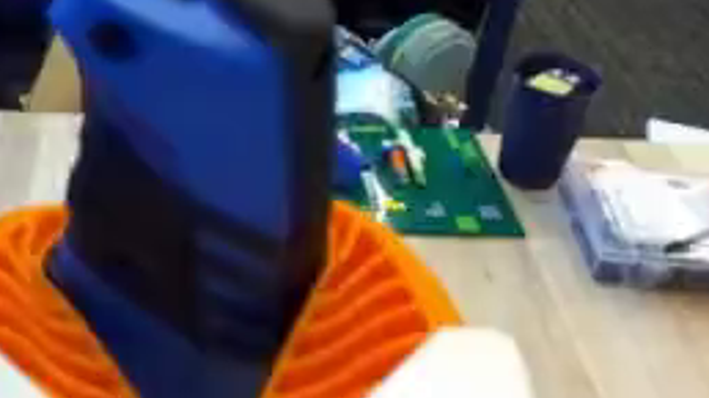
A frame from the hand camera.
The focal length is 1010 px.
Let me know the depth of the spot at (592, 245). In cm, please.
82.9 cm
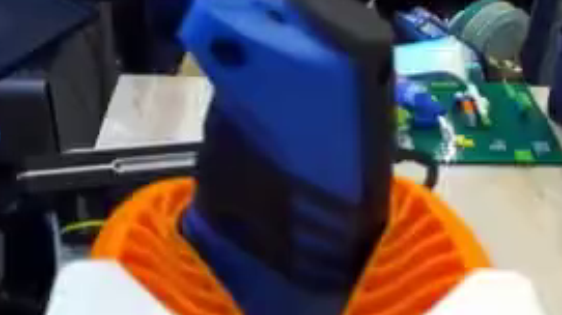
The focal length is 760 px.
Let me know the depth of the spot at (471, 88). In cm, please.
89.3 cm
